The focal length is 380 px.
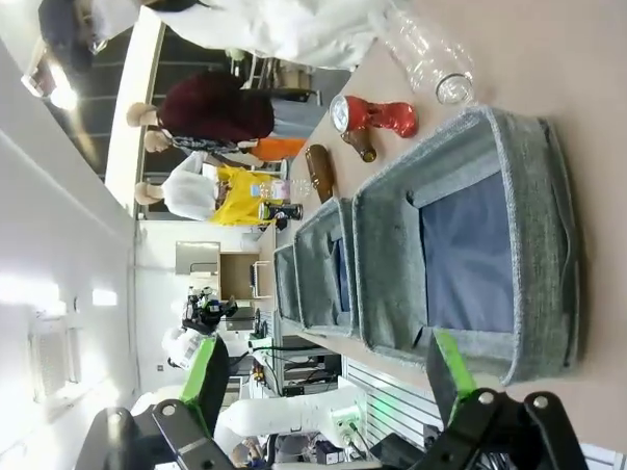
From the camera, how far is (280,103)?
90.15 inches

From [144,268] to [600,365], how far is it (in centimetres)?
558.0

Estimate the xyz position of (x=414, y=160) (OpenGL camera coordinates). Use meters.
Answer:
(0.105, 0.078, -0.379)

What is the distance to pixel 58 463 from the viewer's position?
203.4 centimetres

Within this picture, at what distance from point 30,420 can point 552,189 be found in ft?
9.763

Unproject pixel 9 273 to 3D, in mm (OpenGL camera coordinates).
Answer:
(-2055, -249, -1953)

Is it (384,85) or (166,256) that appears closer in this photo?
(384,85)

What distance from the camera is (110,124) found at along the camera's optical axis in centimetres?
475.9

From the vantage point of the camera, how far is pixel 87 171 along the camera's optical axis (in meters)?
3.537

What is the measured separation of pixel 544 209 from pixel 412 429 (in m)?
0.705

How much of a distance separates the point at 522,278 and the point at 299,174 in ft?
3.336

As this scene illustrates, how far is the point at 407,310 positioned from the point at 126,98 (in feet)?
18.418

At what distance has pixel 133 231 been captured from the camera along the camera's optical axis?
17.075 feet

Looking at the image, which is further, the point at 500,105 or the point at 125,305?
the point at 125,305

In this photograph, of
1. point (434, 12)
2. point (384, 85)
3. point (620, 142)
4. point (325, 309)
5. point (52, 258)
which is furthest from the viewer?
point (52, 258)

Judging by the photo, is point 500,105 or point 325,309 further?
point 325,309

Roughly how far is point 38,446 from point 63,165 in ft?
7.866

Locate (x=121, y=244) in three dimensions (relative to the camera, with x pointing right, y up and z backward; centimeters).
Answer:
(-262.4, -12.3, -469.3)

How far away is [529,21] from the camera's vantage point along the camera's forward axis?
289 millimetres

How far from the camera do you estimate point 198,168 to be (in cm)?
256.8

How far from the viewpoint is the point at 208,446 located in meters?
0.089

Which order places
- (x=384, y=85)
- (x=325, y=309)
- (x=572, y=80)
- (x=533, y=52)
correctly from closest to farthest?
(x=572, y=80), (x=533, y=52), (x=384, y=85), (x=325, y=309)

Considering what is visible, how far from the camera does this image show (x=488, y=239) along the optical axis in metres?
0.364
